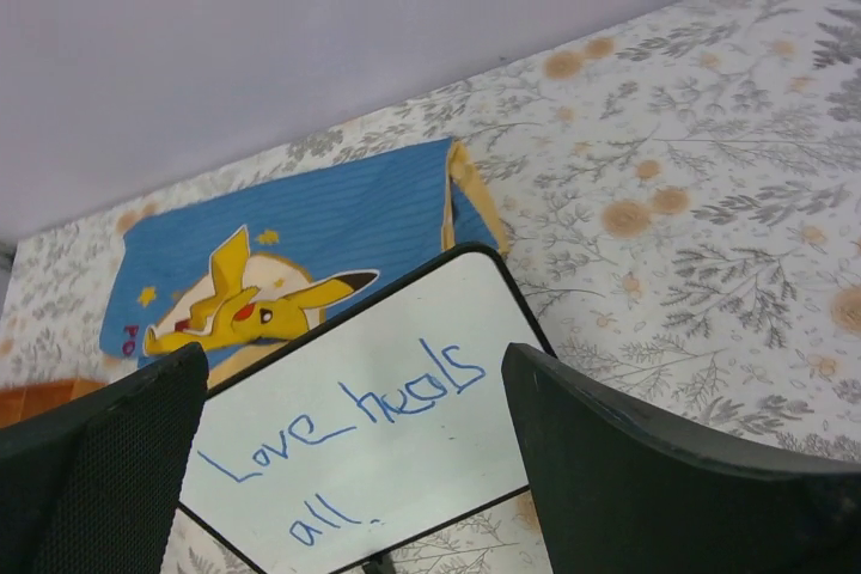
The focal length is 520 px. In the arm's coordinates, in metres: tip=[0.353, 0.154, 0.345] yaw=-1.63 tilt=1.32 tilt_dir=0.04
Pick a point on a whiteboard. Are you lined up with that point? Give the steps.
Whiteboard: pixel (356, 449)
Spot straight below the gripper: (504, 458)
Gap right in the picture ≈ -0.096 m
Gap up in the picture ≈ 0.006 m
Picture right, in the arm's axes = (cos(yaw), sin(yaw)) = (cos(-1.63), sin(-1.63)) = (-0.059, -0.998)
Picture up, in the arm's axes = (-sin(yaw), cos(yaw)) = (0.998, -0.059)
Move = gap right × picture right + gap up × picture up = -0.096 × (-0.059, -0.998) + 0.006 × (0.998, -0.059) = (0.012, 0.095) m
Target = tip + move = (0.353, 0.154) + (0.012, 0.095) = (0.365, 0.249) m
Length of the move = √(0.012² + 0.095²) = 0.096 m
Lined up (within 0.02 m)? 0.096 ≥ 0.02, so no
